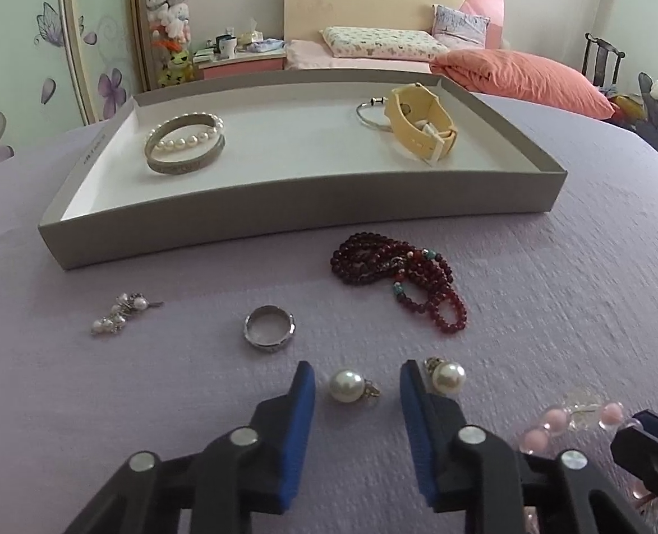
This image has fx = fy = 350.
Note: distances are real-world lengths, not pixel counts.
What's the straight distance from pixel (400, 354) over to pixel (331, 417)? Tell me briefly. approx 1.6 inches
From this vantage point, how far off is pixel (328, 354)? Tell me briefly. Around 5.4 inches.
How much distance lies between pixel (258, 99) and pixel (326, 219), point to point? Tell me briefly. Approximately 7.9 inches.
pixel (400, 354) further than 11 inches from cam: no
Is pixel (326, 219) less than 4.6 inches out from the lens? no
